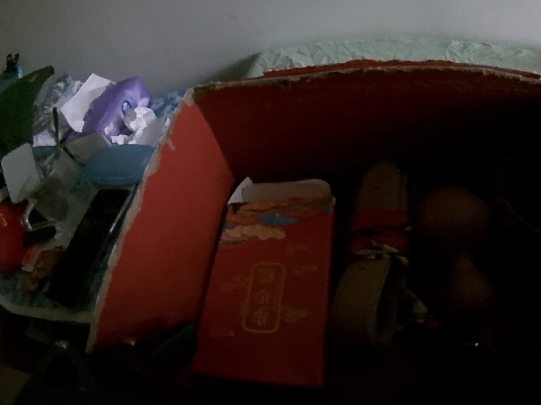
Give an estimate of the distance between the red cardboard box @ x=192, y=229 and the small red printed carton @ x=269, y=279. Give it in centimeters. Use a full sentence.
The direct distance between the red cardboard box @ x=192, y=229 and the small red printed carton @ x=269, y=279 works out to 5.9cm.
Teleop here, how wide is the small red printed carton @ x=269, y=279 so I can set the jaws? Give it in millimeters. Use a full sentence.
The small red printed carton @ x=269, y=279 measures 80mm across.
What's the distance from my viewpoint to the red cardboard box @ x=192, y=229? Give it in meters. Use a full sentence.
The camera sees the red cardboard box @ x=192, y=229 at a depth of 0.186m.
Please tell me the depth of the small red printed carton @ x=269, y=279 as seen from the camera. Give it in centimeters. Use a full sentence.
In camera coordinates, the small red printed carton @ x=269, y=279 has a depth of 19.7cm.
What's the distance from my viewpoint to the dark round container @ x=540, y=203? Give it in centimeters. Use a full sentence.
Looking through the camera, the dark round container @ x=540, y=203 is about 19.0cm away.
